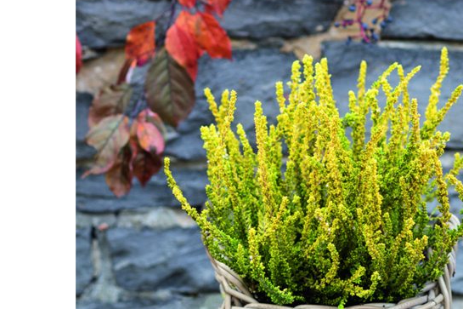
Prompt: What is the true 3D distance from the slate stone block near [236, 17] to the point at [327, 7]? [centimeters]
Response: It's about 10.5 centimetres.

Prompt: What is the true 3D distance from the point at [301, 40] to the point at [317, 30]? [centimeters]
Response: It's about 2.2 centimetres.

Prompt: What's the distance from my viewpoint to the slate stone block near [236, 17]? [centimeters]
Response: Looks like 107.0 centimetres.

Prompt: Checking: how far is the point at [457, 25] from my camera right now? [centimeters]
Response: Depth: 107.5 centimetres.

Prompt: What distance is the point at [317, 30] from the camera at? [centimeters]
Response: The camera is 107.3 centimetres from the point at [317, 30].

